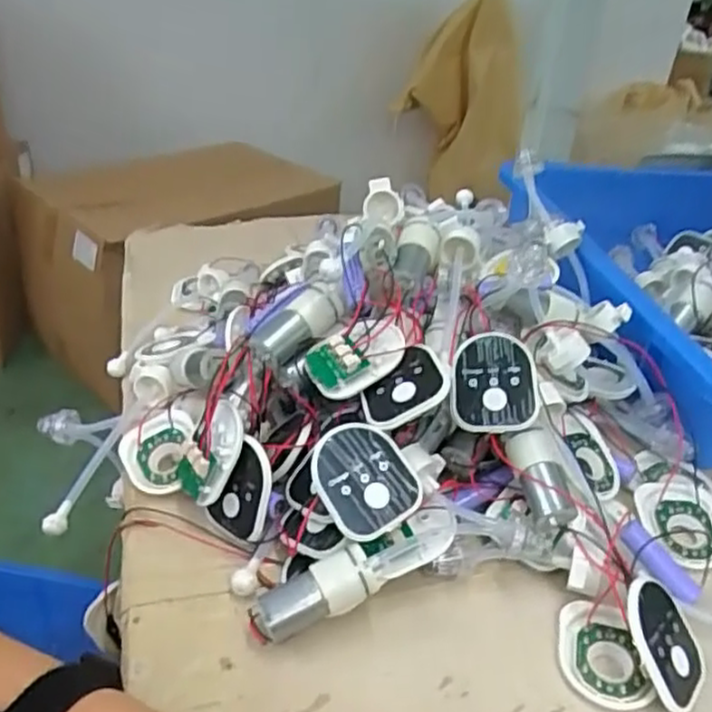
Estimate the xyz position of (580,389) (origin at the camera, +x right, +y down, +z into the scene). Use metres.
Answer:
(0.147, 0.022, 0.470)

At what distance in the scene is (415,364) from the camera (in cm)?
41.0

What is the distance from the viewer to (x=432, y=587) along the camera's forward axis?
395 millimetres

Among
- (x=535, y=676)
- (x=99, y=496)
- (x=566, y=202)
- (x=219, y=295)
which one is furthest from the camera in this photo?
(x=99, y=496)

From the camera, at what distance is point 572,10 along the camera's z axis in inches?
29.21

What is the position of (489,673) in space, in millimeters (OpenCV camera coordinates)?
(65, 154, 349)

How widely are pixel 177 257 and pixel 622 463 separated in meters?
0.496

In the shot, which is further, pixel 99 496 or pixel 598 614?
pixel 99 496

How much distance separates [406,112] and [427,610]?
7.284 feet

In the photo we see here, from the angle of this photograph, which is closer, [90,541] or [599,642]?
[599,642]

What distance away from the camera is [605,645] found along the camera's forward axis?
1.186 ft

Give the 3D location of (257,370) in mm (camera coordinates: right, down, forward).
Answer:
(-64, 10, 469)

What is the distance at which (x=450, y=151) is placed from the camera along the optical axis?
2.487 metres

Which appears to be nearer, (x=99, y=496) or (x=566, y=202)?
(x=566, y=202)

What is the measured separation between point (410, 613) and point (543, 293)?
21.7cm

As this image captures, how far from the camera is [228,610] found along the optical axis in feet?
1.225

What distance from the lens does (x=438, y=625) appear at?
1.224 ft

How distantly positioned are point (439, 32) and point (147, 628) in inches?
79.22

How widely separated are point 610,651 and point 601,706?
1.13 inches

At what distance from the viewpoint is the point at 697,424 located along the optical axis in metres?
0.458

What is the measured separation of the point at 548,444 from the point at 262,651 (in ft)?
0.644

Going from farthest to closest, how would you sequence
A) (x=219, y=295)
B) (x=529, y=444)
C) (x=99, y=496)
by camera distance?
(x=99, y=496) → (x=219, y=295) → (x=529, y=444)

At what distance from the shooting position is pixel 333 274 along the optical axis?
42.3cm
